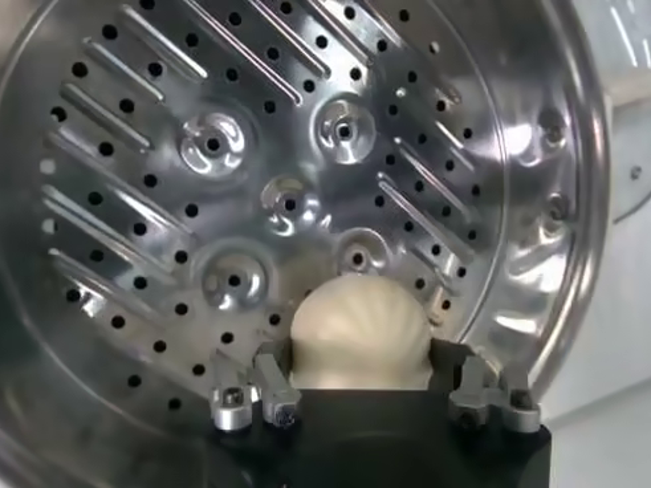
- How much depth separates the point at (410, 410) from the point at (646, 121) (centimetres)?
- 33.7 cm
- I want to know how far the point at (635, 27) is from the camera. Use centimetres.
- 47.7 cm
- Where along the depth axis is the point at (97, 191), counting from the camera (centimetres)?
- 22.0 cm
